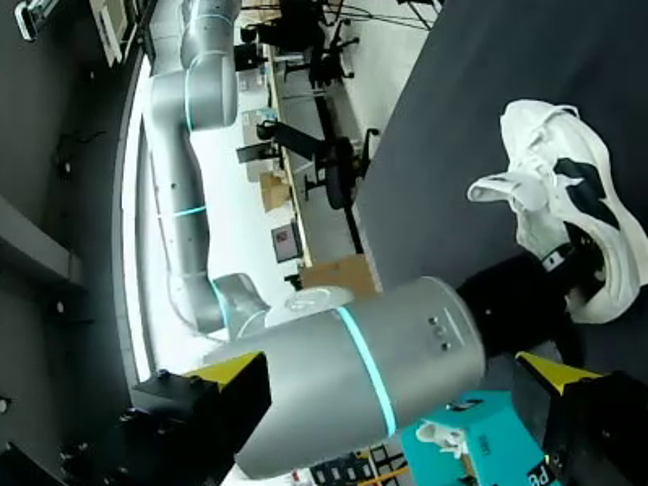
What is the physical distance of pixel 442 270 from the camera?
714 millimetres

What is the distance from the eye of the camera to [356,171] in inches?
112.62

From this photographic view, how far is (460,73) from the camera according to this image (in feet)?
1.664

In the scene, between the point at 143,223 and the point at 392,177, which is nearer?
the point at 392,177

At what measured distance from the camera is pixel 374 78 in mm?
2711

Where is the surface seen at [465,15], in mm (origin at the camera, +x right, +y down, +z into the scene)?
(219, -383, 446)

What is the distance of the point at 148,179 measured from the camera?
3723 millimetres

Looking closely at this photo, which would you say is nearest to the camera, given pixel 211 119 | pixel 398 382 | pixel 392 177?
pixel 398 382

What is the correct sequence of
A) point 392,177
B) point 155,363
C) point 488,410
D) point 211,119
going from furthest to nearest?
point 155,363
point 392,177
point 211,119
point 488,410

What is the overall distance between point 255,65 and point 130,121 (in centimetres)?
177.7

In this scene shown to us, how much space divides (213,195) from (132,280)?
4.319ft

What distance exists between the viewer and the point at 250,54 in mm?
4043

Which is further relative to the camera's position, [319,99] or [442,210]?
[319,99]

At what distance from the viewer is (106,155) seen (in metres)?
3.274

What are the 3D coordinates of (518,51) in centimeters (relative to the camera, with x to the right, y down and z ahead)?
(25.8, -26.9, 36.3)

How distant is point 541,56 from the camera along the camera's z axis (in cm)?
32.8

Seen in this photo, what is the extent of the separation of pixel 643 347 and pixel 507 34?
0.461 m

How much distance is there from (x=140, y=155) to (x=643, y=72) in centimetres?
460.0

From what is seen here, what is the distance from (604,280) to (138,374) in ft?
10.975

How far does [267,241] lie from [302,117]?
5.670ft

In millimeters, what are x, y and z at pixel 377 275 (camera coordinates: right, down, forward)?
(182, 112, 1162)

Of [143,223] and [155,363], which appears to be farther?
[143,223]

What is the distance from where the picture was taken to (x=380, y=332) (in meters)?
0.199
